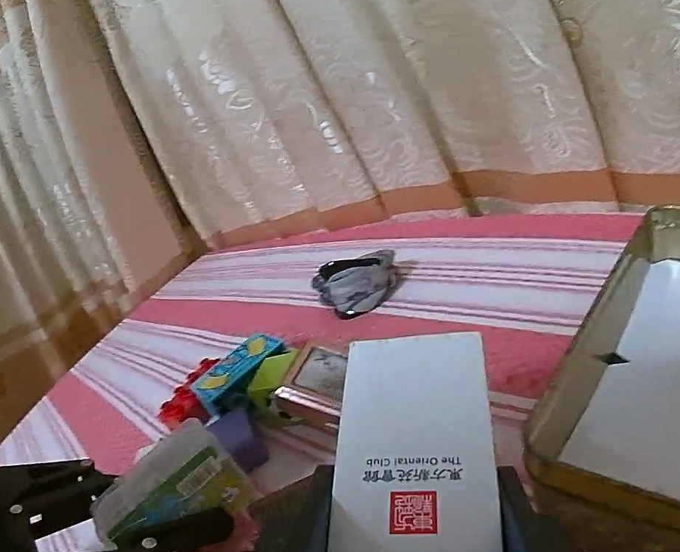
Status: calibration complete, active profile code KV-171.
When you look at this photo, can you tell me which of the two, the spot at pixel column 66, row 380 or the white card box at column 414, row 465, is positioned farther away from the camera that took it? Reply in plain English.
Out of the spot at pixel column 66, row 380 and the white card box at column 414, row 465, the one further from the camera is the spot at pixel column 66, row 380.

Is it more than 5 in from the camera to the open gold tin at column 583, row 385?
Yes

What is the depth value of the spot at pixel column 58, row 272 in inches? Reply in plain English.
In camera coordinates, the spot at pixel column 58, row 272 has a depth of 42.6 in.

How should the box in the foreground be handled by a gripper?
It should be held by its sides with light, even pressure so that it is not crushed.

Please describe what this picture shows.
A pink-and-white striped cloth surface in front of pale patterned curtains holds a white box, an open gold-coloured tin, a small pile of colourful items and a crumpled grey object.

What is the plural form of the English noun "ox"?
Oxen

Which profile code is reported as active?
KV-171

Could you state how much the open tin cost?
The photo cannot show that.

